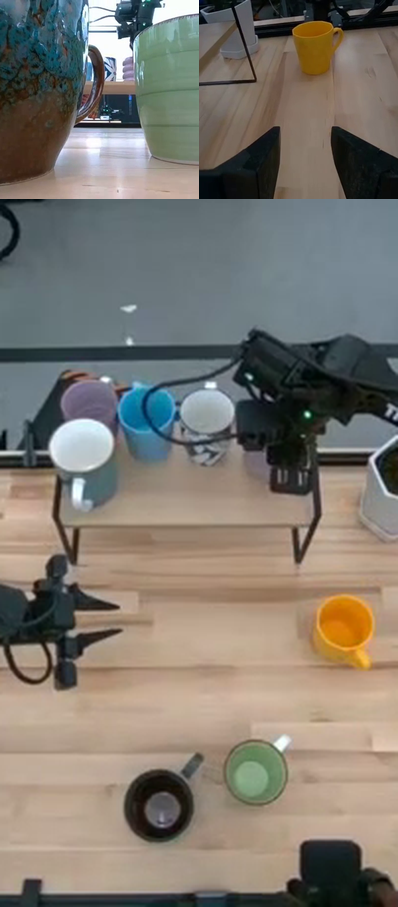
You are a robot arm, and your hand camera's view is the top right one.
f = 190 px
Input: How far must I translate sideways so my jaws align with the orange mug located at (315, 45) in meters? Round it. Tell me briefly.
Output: About 0.04 m to the right.
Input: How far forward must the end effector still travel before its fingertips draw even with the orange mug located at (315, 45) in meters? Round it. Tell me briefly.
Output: Roughly 0.30 m ahead of the tips.
